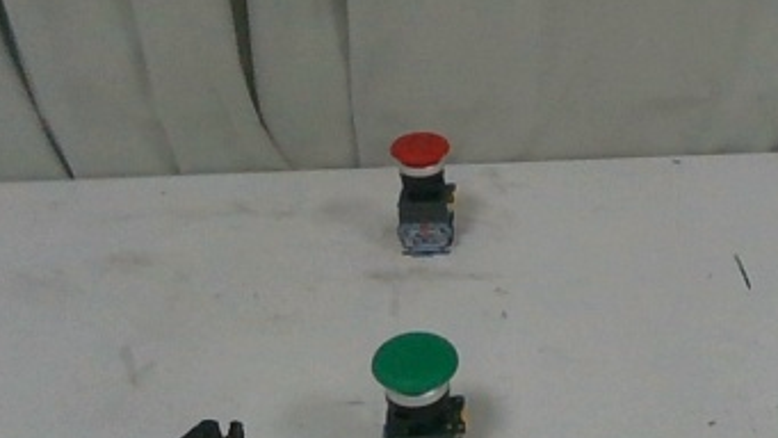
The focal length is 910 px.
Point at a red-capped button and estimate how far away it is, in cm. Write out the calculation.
Position in the image: (418, 151)
Edges: (391, 150), (448, 150)
Apparent size = 448 - 391 = 57 px
Actual size ≈ 3.6 cm
Depth = focal length × actual size / apparent size = 910 × 3.6 / 57 = 57.5 cm
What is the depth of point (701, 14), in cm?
63.8
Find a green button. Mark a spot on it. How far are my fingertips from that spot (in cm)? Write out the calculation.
Where the fingertips would meet: at (565, 425), depth ≈ 10.0 cm
Green button: at (414, 363), depth ≈ 40.1 cm
Ahead = object depth - fingertip depth = 40.1 - 10.0 = 30.1 cm
Right of the fingertips ≈ -4.3 cm
Down from the fingertips ≈ 4.0 cm
Total distance = √(ahead² + right² + down²) = √(30.1² + (-4.3)² + 4.0²) = 30.7 cm
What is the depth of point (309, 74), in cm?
65.7
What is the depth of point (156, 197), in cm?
68.8
